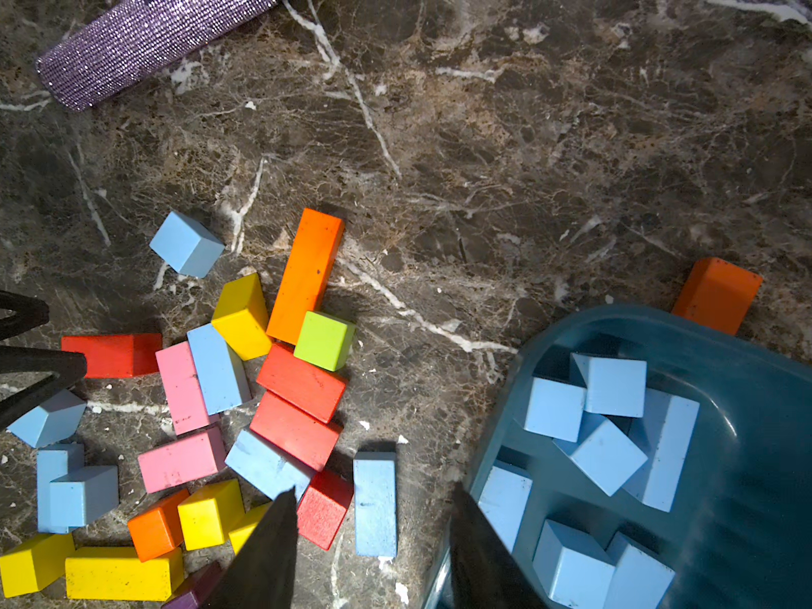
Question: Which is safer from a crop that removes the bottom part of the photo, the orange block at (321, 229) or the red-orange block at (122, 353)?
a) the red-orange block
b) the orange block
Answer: b) the orange block

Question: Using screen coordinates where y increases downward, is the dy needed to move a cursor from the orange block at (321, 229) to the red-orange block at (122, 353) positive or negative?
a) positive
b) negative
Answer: a) positive

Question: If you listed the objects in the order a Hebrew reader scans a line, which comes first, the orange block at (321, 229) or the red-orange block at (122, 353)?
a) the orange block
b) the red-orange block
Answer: a) the orange block

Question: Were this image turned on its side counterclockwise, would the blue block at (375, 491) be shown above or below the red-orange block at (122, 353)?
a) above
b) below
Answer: a) above

